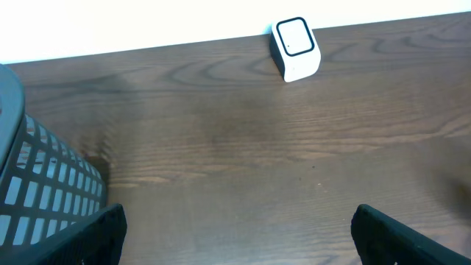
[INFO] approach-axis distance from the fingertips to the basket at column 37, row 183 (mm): 138
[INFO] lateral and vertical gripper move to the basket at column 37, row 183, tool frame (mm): 220 left; 93 down
